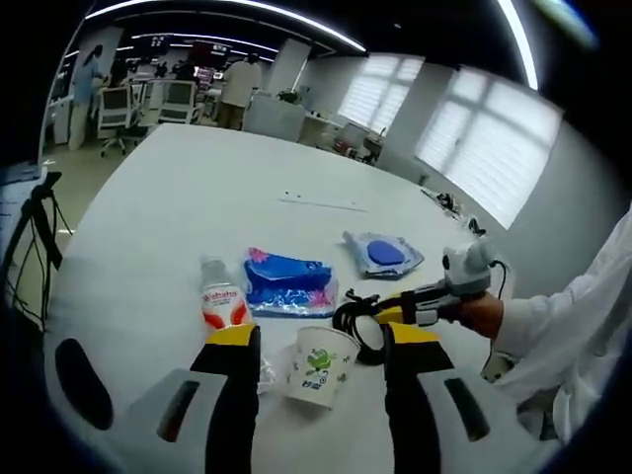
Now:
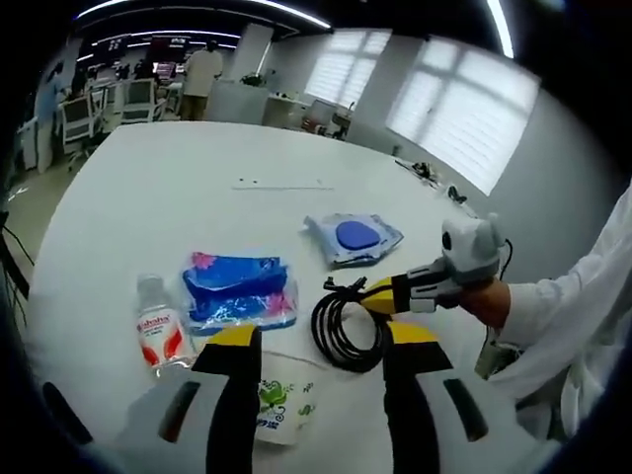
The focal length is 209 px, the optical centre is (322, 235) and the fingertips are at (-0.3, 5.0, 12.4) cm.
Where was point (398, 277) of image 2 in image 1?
[406, 292]
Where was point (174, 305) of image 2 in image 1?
[237, 285]
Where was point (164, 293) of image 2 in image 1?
[226, 275]
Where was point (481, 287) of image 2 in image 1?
[474, 300]
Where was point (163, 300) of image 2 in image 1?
[228, 280]
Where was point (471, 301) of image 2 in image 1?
[468, 313]
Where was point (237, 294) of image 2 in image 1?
[287, 286]
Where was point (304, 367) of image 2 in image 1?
[346, 342]
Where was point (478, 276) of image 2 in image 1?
[471, 289]
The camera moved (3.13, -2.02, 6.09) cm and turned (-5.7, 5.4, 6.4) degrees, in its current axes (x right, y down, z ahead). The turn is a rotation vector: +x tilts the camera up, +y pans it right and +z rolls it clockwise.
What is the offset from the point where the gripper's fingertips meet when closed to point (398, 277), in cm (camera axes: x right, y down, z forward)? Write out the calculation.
In image 1: (406, 292)
Lens distortion: too large to triangulate
Depth ≈ 27.0 cm
Right of the camera ≈ 10.5 cm
Down from the camera ≈ 5.8 cm
Offset = (right, down, depth) − fingertips = (10.5, 5.8, 27.0) − (-0.3, 5.0, 12.4) = (10.8, 0.8, 14.6) cm
If I closed now, would that point be between the fingertips? no
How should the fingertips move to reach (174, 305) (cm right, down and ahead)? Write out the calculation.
In image 1: (237, 285)
Lens distortion: too large to triangulate
Depth ≈ 15.5 cm
Right of the camera ≈ -14.2 cm
Down from the camera ≈ 6.8 cm
Offset = (right, down, depth) − fingertips = (-14.2, 6.8, 15.5) − (-0.3, 5.0, 12.4) = (-13.9, 1.8, 3.1) cm
If I closed now, would that point be between the fingertips? no
